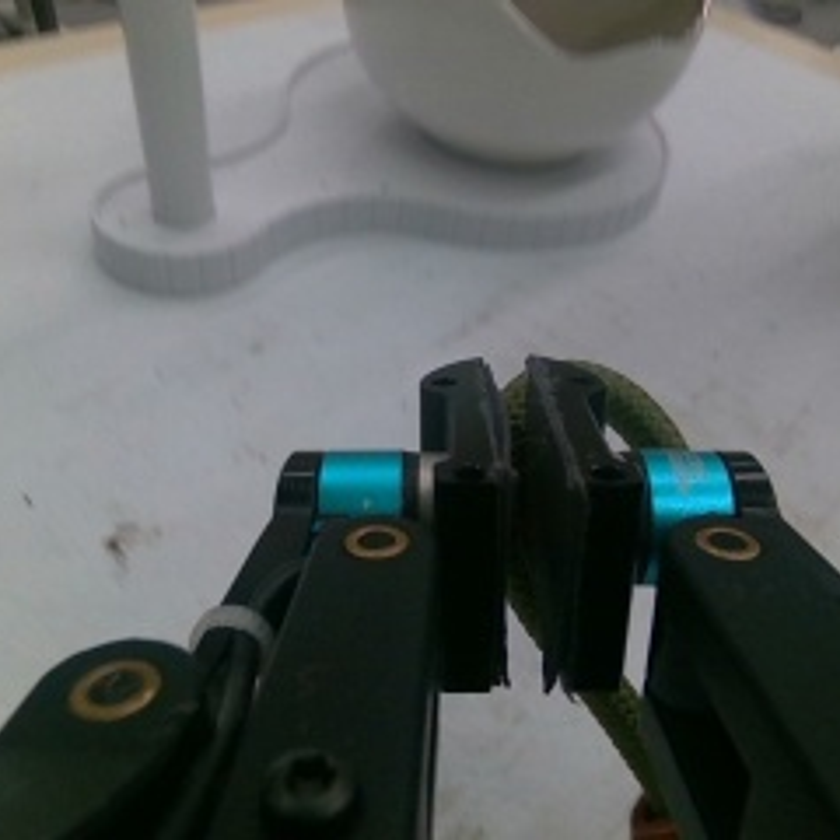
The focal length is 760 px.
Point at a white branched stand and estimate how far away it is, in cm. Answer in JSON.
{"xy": [341, 169], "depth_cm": 28.5}
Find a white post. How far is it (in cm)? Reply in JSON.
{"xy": [173, 50], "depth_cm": 21.1}
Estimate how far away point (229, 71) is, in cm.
35.7
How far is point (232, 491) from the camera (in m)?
0.194
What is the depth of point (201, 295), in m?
0.244
